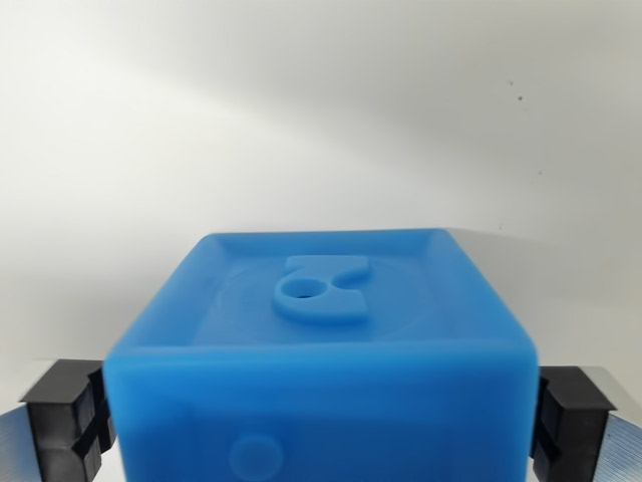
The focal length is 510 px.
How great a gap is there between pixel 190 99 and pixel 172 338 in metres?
0.05

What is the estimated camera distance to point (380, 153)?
4.08 inches

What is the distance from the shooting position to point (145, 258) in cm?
11.1

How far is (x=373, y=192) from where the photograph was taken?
10.6cm

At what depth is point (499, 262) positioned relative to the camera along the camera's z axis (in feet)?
0.36

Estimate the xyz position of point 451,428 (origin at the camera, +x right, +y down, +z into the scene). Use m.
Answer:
(0.016, 0.024, 0.065)

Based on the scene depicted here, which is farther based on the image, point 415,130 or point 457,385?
point 415,130

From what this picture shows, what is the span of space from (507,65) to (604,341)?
65 mm

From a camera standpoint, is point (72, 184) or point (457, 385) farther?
point (72, 184)

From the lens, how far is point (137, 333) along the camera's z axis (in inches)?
2.72

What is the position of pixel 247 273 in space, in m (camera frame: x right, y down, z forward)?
(-0.015, 0.006, 0.095)

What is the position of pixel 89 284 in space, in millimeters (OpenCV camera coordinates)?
(-53, 9, 113)

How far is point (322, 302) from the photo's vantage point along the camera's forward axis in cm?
7.9

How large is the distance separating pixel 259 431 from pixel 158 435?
0.50 inches

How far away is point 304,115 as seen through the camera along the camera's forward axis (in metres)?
0.10

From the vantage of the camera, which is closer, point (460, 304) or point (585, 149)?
point (460, 304)

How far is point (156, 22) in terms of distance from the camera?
0.10 m

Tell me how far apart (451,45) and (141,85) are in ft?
0.20

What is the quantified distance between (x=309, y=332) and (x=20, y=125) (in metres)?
0.08

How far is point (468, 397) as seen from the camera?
6.4 centimetres

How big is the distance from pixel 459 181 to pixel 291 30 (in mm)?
45
